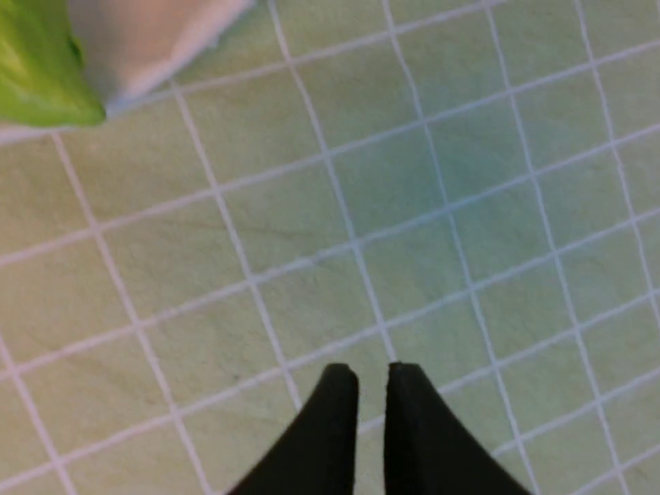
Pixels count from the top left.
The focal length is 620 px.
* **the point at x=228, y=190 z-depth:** 0.254 metres
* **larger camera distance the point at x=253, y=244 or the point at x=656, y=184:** the point at x=656, y=184
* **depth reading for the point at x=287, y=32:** 0.254 metres
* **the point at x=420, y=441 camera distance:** 0.086 metres
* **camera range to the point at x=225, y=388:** 0.260 metres
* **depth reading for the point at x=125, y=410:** 0.249 metres
